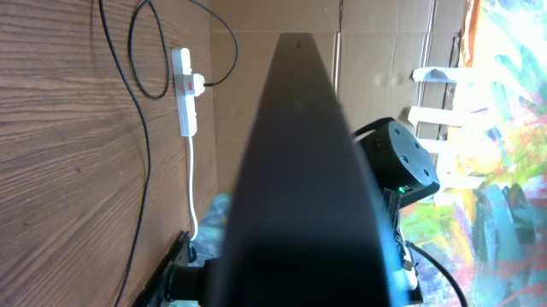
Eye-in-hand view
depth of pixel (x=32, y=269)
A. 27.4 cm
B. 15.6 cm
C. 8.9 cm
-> A. 27.4 cm
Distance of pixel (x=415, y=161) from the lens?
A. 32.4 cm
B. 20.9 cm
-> B. 20.9 cm
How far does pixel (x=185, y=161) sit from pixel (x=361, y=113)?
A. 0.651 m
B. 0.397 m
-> A. 0.651 m
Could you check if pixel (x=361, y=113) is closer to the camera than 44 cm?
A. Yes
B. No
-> B. No
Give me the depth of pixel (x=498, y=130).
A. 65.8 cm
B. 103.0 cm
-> B. 103.0 cm
